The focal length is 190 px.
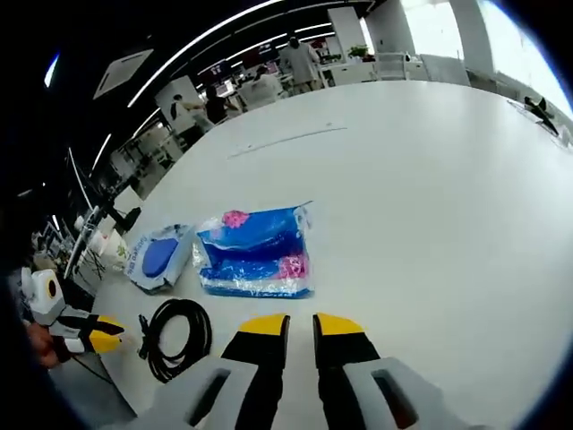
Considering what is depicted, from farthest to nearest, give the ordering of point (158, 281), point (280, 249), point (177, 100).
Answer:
point (177, 100)
point (158, 281)
point (280, 249)

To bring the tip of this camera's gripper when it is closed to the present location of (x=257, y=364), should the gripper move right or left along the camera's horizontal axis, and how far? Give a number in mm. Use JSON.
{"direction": "left", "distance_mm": 25}

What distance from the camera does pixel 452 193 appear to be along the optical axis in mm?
164

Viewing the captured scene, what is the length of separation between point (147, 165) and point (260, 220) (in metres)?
4.93

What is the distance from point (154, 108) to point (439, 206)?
16.897 feet

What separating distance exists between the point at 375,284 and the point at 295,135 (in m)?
0.36

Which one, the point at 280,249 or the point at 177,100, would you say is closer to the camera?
the point at 280,249

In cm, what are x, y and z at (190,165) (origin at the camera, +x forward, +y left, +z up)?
(57.1, 37.5, 21.0)

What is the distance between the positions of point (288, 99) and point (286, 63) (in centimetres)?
201.8

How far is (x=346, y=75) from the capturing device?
85.47 inches

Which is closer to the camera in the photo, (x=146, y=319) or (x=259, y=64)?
(x=146, y=319)

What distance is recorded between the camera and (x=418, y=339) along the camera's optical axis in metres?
0.10

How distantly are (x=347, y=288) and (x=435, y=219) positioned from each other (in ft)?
0.38

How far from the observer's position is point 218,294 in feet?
0.60

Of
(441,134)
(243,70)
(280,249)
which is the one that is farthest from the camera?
(243,70)

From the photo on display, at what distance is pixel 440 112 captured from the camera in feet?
0.99

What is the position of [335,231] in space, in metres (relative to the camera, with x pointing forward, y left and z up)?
(0.190, -0.039, -0.007)

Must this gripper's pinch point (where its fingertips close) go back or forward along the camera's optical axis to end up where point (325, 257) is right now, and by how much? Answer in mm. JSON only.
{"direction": "forward", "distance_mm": 46}

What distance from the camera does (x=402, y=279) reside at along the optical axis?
134 mm

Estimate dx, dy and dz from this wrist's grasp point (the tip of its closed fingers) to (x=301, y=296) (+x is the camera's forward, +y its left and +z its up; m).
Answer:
(0.028, 0.007, -0.007)

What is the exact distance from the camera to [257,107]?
2.33 m

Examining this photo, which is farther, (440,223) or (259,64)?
(259,64)

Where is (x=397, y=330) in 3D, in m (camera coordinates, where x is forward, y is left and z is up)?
(0.110, -0.074, -0.078)

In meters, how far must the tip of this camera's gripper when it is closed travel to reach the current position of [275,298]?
0.05

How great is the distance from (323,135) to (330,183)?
165 mm

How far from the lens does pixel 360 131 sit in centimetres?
31.9

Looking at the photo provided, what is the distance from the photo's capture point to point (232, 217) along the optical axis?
24.4cm
